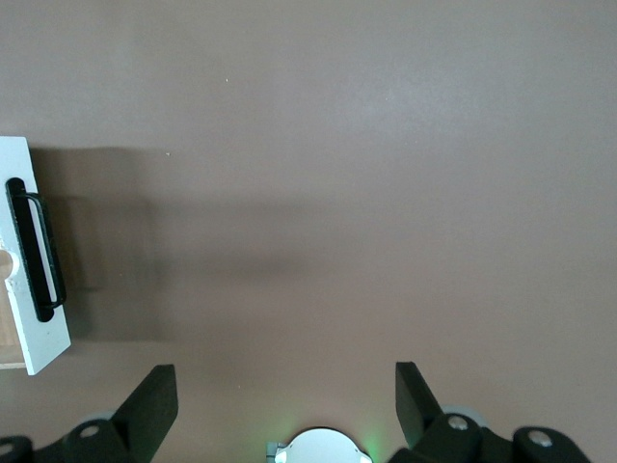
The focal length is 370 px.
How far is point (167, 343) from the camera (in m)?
0.697
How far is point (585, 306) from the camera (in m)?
0.621
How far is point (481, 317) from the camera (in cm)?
63.9
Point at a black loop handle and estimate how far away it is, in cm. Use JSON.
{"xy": [20, 197], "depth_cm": 48.4}
